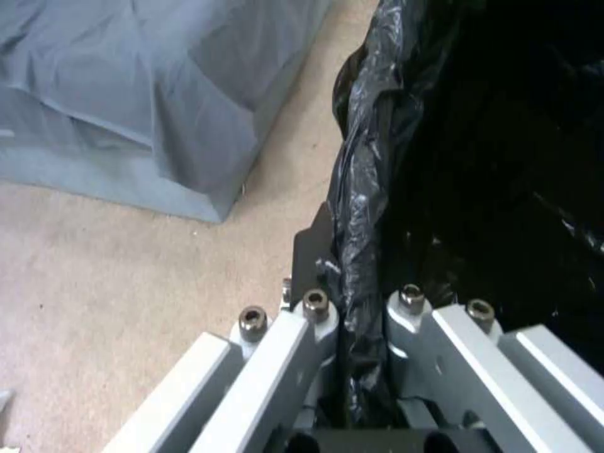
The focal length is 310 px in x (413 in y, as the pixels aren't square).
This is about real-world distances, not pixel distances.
the spot at (301, 353) to the spot at (132, 227) straight line = 76.6 cm
Distance (the spot at (170, 153), the spot at (469, 83)) = 43.6 cm
estimated 3D distance, the spot at (156, 99) to the spot at (280, 231) = 27.3 cm
